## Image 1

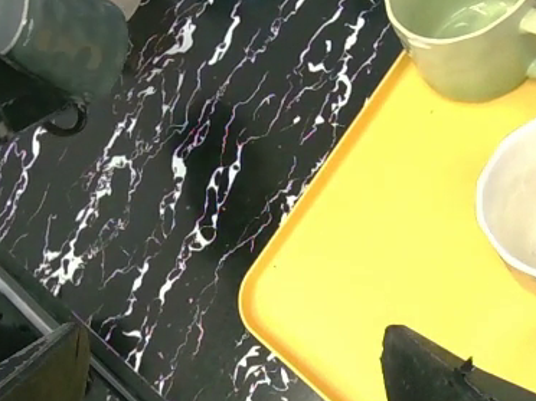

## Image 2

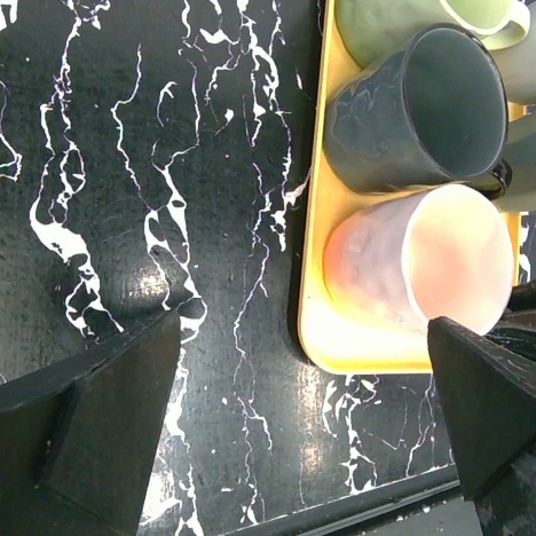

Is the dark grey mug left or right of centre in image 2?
right
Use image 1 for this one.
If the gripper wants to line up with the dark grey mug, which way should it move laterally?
left
